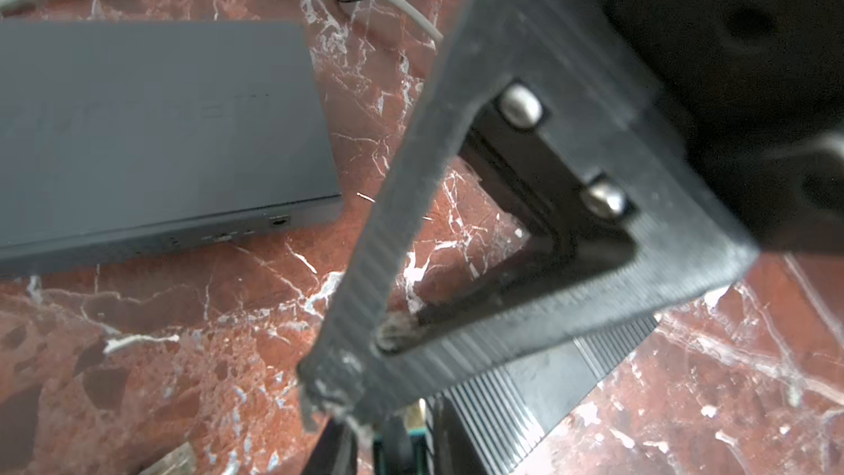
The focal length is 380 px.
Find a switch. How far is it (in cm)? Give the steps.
Pixel: (101, 129)
Edges: (102, 22), (107, 262)
Span in the image = √((107 − 102)² + (262 − 22)²) = 240 px
Real span ≈ 10.4 cm
Distance from the camera = focal length × real span ÷ span in the image = 380 × 10.4 ÷ 240 = 16.5 cm
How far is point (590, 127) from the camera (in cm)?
6.3
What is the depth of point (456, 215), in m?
0.220
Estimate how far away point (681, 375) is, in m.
0.222
